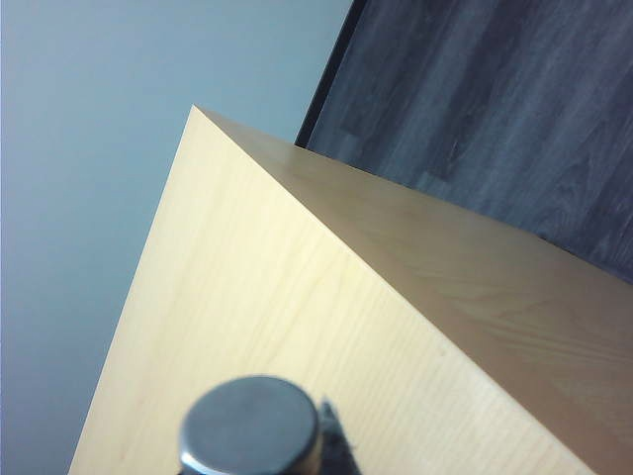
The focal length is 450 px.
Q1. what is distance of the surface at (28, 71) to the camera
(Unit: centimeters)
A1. ~130.0 cm.

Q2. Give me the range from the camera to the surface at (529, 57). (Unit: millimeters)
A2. ~1046 mm.

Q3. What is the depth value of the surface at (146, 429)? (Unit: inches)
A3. ~16.7 in.

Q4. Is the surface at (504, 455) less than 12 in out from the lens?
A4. Yes.

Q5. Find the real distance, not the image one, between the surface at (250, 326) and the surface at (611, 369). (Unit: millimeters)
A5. ~204 mm.

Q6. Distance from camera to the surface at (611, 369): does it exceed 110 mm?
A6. Yes.

